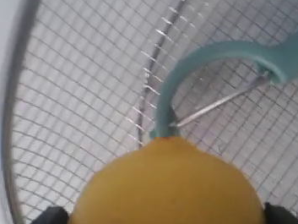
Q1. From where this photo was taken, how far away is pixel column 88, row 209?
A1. It's 9.6 centimetres away.

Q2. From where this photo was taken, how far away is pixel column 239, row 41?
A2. It's 19.2 centimetres away.

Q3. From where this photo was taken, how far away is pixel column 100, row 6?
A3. It's 19.5 centimetres away.

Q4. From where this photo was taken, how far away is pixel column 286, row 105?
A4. It's 20.5 centimetres away.

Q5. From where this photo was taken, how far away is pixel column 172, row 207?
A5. It's 8.9 centimetres away.

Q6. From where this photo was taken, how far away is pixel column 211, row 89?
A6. It's 20.5 centimetres away.

